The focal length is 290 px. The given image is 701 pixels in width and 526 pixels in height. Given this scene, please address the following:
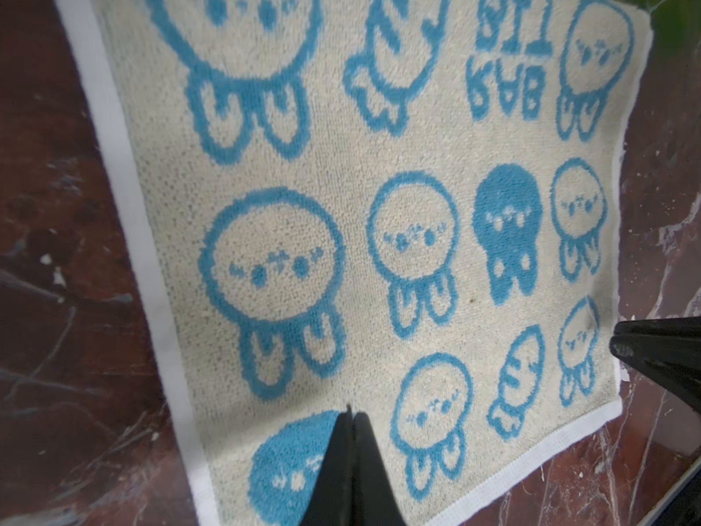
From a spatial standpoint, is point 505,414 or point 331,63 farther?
point 505,414

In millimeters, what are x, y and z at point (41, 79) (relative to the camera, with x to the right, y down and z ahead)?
(-85, -47, 82)

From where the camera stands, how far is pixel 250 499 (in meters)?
0.113

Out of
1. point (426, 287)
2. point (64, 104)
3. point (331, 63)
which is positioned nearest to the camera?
point (64, 104)

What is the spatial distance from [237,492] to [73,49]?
0.143 metres

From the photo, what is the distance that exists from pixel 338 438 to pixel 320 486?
0.015 m

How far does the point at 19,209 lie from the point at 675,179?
0.389 m

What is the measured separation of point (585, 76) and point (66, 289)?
249mm

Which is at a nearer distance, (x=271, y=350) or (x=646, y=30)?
(x=271, y=350)

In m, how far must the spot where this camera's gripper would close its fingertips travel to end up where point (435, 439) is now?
0.074

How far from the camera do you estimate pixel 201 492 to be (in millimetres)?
108

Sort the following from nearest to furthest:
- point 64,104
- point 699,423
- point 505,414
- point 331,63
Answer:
point 64,104 → point 331,63 → point 505,414 → point 699,423

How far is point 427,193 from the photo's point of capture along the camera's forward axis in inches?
5.12

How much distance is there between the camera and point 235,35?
0.310 feet

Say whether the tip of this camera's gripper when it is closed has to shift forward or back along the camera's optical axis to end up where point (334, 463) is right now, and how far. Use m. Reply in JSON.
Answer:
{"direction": "back", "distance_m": 0.023}

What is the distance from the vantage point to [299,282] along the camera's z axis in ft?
0.366

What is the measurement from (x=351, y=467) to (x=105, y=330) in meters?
0.084

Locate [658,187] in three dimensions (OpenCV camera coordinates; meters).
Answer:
(0.239, -0.055, 0.226)

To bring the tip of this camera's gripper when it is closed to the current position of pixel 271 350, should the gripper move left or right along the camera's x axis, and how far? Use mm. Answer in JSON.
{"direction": "left", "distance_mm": 29}

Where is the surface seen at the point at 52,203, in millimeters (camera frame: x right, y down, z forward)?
(-85, -16, 85)

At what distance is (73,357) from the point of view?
0.298ft

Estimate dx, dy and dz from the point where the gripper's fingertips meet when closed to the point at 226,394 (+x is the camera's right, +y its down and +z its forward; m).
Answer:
(-0.044, -0.006, 0.012)

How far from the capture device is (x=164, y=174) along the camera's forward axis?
0.302ft

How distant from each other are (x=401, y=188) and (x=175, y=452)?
125mm

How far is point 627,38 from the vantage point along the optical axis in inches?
6.57

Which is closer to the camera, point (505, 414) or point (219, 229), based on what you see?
point (219, 229)

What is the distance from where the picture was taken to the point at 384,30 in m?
0.113
